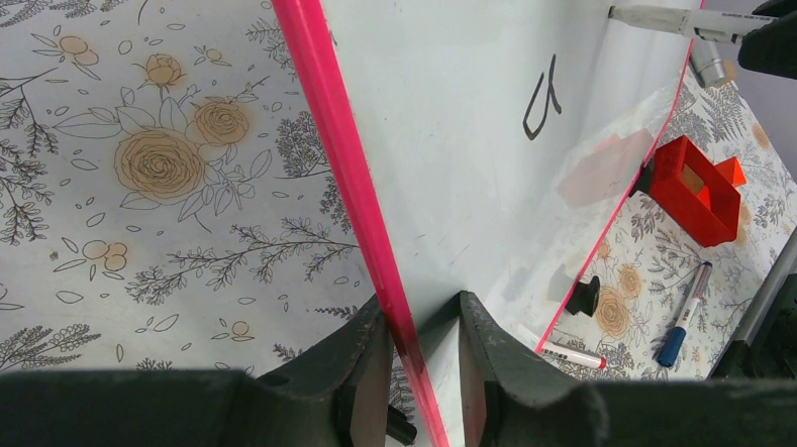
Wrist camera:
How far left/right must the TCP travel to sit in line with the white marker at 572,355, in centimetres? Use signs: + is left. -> -10.2
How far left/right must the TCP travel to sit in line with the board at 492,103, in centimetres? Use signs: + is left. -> -1.9
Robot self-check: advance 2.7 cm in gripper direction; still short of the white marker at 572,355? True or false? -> True
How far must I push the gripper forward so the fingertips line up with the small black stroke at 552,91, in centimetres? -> 5.8
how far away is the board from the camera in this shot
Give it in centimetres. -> 12.0
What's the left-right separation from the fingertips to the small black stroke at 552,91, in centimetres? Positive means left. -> -4.5
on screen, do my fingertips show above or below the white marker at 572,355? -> Above
